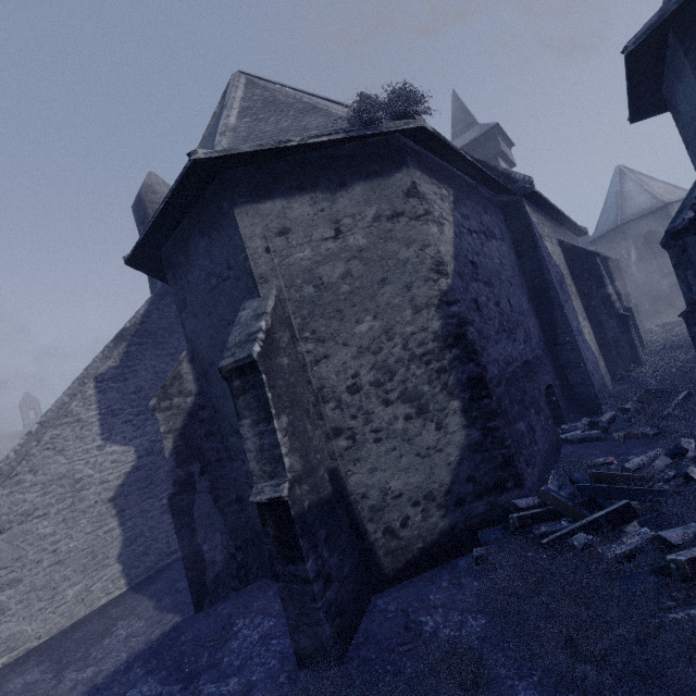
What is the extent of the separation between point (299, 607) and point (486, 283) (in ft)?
22.5

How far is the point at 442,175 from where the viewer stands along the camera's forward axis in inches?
302

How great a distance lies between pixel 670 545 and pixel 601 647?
60.6 inches

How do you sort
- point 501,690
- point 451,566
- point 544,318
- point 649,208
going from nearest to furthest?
point 501,690 → point 451,566 → point 544,318 → point 649,208

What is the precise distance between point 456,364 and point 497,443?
151 cm

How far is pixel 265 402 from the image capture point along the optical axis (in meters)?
4.75

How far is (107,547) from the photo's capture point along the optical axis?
8.79 metres

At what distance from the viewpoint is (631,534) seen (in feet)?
14.3

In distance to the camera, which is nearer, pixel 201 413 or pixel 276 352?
pixel 276 352

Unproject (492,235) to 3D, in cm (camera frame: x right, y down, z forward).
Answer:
(384, -300, 928)

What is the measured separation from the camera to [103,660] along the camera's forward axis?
6.09 m

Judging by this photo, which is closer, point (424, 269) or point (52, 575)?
point (424, 269)

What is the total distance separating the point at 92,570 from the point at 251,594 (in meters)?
4.77

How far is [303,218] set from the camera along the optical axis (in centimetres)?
604

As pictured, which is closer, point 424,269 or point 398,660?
point 398,660

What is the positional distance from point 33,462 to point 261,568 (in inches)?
238

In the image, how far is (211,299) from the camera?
6.78 metres

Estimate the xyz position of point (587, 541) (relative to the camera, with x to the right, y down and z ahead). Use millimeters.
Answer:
(3060, 2464, 4441)

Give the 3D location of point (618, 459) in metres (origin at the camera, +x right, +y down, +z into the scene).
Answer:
(5.43, 2.24, 6.99)

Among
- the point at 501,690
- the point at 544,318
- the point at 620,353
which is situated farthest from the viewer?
the point at 620,353

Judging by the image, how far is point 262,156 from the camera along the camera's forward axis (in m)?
5.68

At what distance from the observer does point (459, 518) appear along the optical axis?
18.9 ft

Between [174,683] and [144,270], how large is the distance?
7.68 meters
